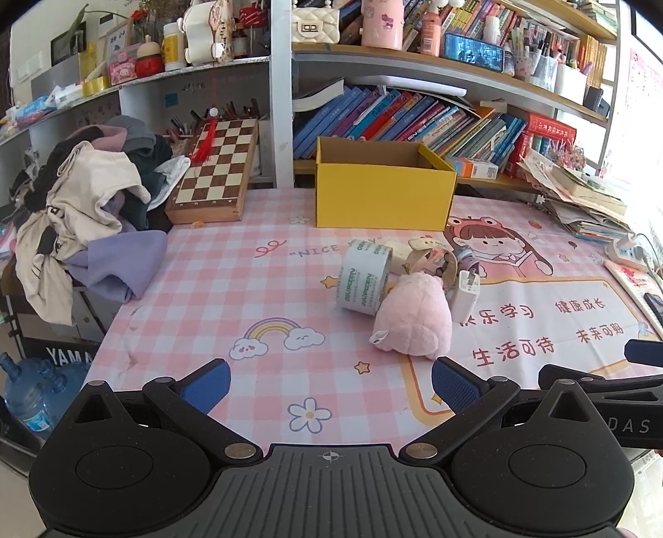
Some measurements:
**does the camera sit more than 180 millimetres from point (90, 270)
(Y/N)**
Y

**What's the camera's distance to point (577, 244)?**
557 millimetres

**Who's closer to the camera, point (458, 129) or point (248, 387)?**
Point (248, 387)

